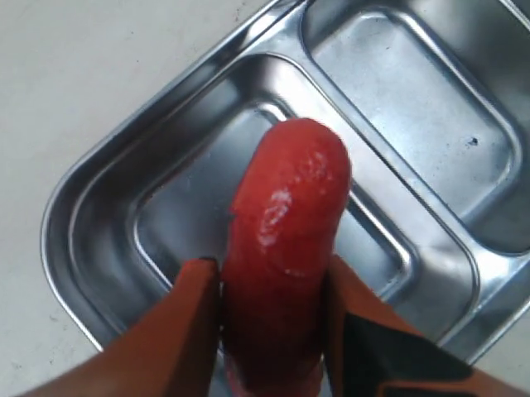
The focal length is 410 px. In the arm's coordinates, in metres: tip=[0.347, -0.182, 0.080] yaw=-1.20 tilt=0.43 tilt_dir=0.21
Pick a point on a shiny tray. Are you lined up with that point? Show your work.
Shiny tray: pixel (90, 248)
Spot straight below the gripper: (269, 288)
Error right in the image: about -0.067 m
Error up in the image: about 0.007 m
Image right, in the arm's axes = (cos(yaw), sin(yaw)) = (cos(-1.20), sin(-1.20)) = (0.362, -0.932)
Image up, in the arm's axes = (-sin(yaw), cos(yaw)) = (0.932, 0.362)
Move = error right * image right + error up * image up = -0.067 * (0.362, -0.932) + 0.007 * (0.932, 0.362) = (-0.018, 0.065) m
New position = tip + move = (0.347, -0.182) + (-0.018, 0.065) = (0.329, -0.117) m
Length of the move = sqrt((-0.018)^2 + 0.065^2) = 0.067 m
Lined up (within 0.02 m)? 0.067 >= 0.02, so no
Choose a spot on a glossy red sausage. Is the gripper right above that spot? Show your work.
Glossy red sausage: pixel (286, 239)
Spot straight below the gripper: (269, 288)
Error right in the image: about 0.002 m
Error up in the image: about 0.016 m
Image right, in the arm's axes = (cos(yaw), sin(yaw)) = (cos(-1.20), sin(-1.20)) = (0.362, -0.932)
Image up, in the arm's axes = (-sin(yaw), cos(yaw)) = (0.932, 0.362)
Move = error right * image right + error up * image up = 0.002 * (0.362, -0.932) + 0.016 * (0.932, 0.362) = (0.016, 0.004) m
New position = tip + move = (0.347, -0.182) + (0.016, 0.004) = (0.363, -0.178) m
Length of the move = sqrt(0.016^2 + 0.004^2) = 0.016 m
Lined up (within 0.02 m)? 0.016 < 0.02, so yes
